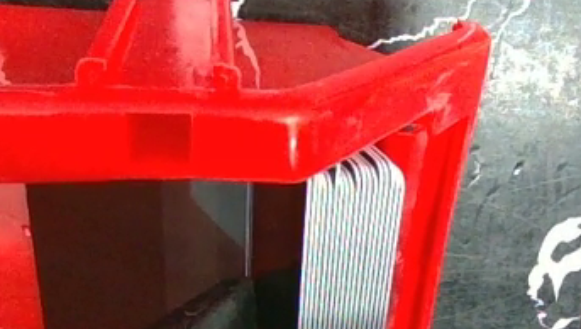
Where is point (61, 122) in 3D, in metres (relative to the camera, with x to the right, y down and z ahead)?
(-0.024, -0.004, 0.085)

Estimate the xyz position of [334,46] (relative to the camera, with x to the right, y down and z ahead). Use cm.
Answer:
(0.9, -2.2, 14.3)

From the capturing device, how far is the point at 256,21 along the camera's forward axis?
161mm

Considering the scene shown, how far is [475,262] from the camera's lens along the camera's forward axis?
0.637 feet

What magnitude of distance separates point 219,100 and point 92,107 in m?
0.014

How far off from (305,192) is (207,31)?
0.029 m

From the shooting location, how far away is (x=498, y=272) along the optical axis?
196 mm

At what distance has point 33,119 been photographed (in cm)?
8.5

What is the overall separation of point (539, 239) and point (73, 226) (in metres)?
0.117

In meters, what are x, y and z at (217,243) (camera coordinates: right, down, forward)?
(-0.013, 0.015, 0.139)

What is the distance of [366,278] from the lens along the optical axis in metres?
0.125

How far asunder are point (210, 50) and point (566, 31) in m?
0.097

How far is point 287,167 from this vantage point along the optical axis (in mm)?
89

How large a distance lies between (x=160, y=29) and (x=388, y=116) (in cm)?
3.8

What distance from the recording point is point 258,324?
5.66 inches

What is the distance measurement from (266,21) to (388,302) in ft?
0.220

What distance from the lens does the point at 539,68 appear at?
0.171 metres

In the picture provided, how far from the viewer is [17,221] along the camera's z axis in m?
0.175
